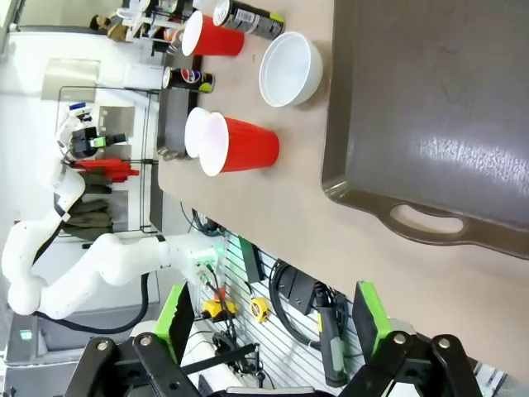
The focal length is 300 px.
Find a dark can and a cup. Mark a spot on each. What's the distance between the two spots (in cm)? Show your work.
Dark can: pixel (232, 14), depth ≈ 40.3 cm
Cup: pixel (234, 145), depth ≈ 42.0 cm
Gap in the image plane ≈ 21.4 cm
Depth gap = 42.0 − 40.3 = 1.7 cm
Straight-line distance = √(gap in the image plane² + depth gap²) = √(21.4² + 1.7²) = 21.5 cm
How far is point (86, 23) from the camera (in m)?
2.83
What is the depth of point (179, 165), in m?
0.89
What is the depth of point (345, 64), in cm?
34.8
